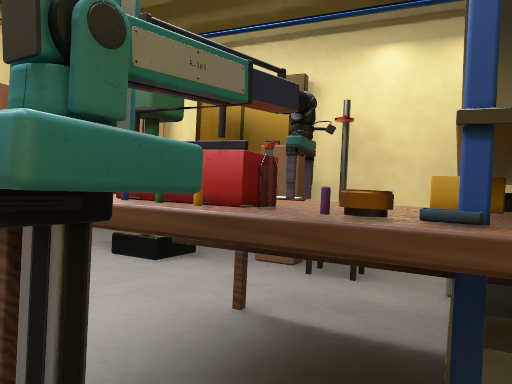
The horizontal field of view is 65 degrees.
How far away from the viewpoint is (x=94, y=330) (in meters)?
2.484

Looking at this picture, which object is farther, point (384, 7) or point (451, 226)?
point (384, 7)

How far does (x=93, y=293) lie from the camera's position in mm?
3305

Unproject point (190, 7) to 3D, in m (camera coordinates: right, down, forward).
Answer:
(-1.152, -3.245, 7.073)

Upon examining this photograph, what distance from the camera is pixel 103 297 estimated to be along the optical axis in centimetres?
320.4

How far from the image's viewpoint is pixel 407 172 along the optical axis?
5.411m

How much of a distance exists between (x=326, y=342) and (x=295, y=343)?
0.655ft

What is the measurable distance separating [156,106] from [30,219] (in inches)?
180.61

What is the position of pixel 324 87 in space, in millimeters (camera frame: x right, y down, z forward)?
(1014, -1547, 5951)

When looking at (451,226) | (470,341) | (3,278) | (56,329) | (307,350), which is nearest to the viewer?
(56,329)

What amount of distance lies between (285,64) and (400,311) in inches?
167.93

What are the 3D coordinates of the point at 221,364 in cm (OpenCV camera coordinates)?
(-18.0, 89.8, 209.5)

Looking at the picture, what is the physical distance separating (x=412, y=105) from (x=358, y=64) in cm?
97.5

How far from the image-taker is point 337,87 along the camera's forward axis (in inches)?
230.82

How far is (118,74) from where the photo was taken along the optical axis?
1.802ft

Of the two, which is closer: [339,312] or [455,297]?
[455,297]

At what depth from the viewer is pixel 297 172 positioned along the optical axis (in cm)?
495.1

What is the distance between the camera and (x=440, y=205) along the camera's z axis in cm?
211.3

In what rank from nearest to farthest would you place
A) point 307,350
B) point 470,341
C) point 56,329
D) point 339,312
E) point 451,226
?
point 56,329
point 451,226
point 470,341
point 307,350
point 339,312

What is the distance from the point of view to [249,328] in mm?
2658

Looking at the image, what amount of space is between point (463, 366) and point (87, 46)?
3.456 ft

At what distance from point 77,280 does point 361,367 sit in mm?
1781

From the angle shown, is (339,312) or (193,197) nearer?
(193,197)
